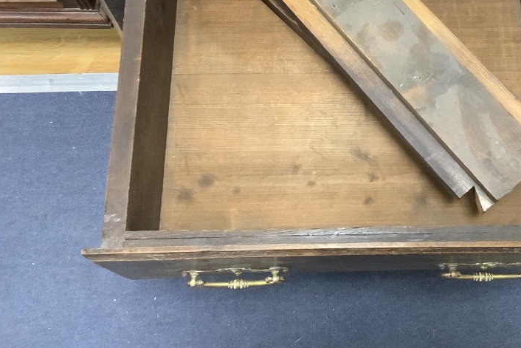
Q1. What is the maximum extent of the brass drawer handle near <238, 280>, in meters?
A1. About 0.110 meters, I think.

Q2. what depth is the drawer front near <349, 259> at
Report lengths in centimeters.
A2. Estimated at 73.8 centimeters.

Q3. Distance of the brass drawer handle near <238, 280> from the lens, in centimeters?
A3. 84.4 centimeters or so.

